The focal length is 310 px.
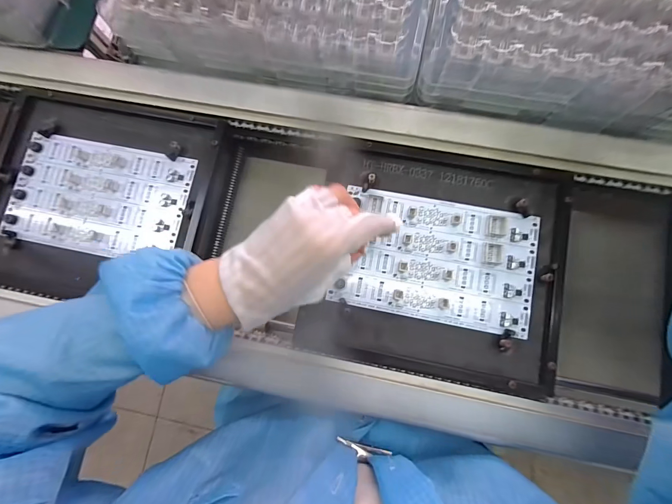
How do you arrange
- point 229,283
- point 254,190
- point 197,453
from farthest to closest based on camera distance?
point 254,190 > point 197,453 > point 229,283

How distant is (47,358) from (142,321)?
81mm

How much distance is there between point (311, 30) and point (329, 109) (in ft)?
0.256

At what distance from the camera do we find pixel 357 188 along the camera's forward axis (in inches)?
13.94

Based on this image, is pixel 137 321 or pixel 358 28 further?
pixel 358 28

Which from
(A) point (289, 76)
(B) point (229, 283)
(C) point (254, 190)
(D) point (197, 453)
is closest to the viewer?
(B) point (229, 283)

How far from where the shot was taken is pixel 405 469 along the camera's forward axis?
24.9cm

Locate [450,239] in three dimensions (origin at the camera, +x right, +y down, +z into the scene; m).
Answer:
(0.124, -0.013, 0.339)

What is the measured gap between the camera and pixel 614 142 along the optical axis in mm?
337

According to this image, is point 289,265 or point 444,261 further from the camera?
point 444,261

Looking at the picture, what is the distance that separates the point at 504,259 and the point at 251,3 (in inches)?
14.84

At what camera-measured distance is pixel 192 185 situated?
36.7cm

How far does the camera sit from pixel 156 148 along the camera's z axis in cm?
37.1

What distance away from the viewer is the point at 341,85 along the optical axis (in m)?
0.353

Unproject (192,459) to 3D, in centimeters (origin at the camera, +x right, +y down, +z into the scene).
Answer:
(-11.5, 16.5, 24.9)

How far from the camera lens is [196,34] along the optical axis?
334 millimetres

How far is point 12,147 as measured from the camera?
38.7cm

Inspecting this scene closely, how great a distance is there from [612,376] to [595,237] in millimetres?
184

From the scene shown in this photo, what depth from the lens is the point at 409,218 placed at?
0.346 meters

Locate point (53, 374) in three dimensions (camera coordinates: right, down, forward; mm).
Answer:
(-192, 83, 212)

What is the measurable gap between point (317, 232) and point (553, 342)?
269mm

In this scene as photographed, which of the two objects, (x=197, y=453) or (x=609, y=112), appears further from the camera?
(x=609, y=112)

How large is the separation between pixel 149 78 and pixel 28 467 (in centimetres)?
39.3
